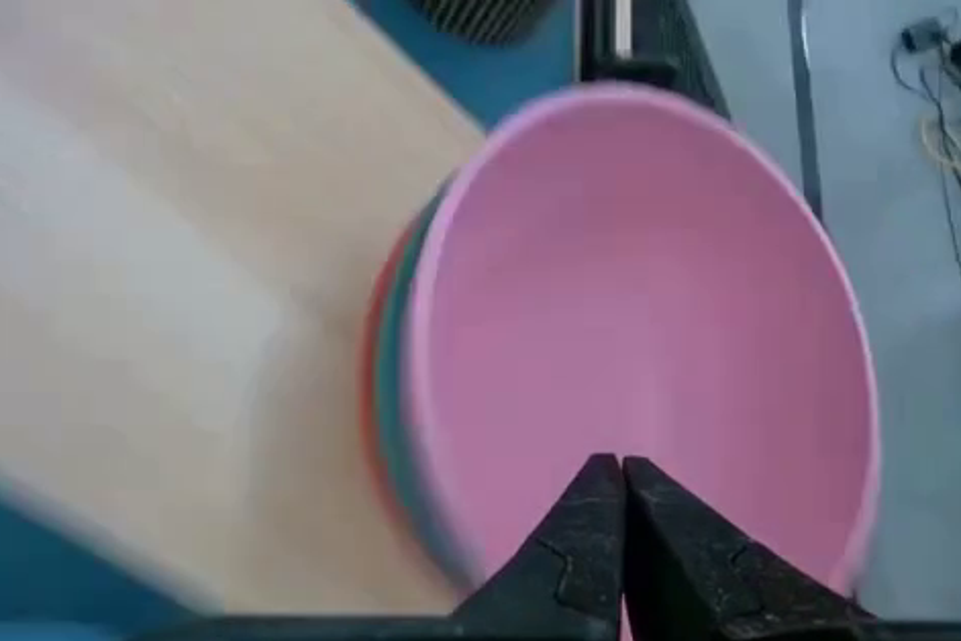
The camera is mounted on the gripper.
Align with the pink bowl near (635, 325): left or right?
Right.
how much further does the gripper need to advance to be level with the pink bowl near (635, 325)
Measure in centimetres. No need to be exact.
11 cm.
